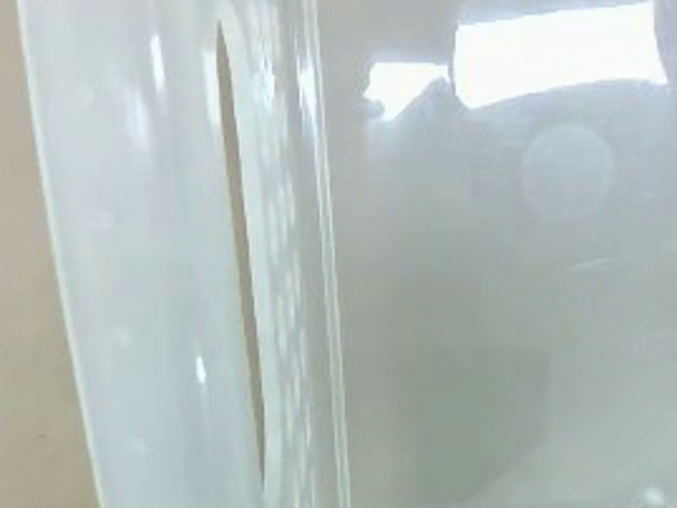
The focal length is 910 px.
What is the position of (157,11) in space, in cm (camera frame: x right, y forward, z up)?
(-1.3, 6.7, 1.9)

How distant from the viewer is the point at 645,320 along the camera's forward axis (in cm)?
17.9

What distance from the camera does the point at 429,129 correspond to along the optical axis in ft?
0.542

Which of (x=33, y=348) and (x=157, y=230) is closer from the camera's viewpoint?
(x=157, y=230)

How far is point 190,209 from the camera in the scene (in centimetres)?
7.2

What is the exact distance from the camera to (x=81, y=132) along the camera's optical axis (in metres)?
0.064

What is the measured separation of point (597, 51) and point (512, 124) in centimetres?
2.1

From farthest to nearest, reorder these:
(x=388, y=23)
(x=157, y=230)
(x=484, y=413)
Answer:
(x=484, y=413) → (x=388, y=23) → (x=157, y=230)

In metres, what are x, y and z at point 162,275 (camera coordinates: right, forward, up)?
(-0.014, 0.070, -0.002)

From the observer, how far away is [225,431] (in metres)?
0.077

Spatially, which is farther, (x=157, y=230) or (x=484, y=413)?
(x=484, y=413)

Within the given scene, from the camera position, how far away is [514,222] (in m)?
0.174

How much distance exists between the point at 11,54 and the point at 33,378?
6.4 centimetres

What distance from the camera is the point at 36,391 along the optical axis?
6.82 inches

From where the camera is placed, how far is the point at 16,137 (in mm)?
161

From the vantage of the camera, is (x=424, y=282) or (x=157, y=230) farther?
(x=424, y=282)

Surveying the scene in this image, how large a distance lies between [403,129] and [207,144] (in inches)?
3.75

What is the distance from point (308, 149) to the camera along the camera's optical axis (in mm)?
168

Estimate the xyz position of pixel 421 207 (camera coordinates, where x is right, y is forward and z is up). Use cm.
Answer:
(1.6, 17.4, 0.9)

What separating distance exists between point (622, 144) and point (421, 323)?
0.174 feet

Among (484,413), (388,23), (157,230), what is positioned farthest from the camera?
(484,413)

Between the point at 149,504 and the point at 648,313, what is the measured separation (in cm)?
13.2

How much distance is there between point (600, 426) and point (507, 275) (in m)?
0.040
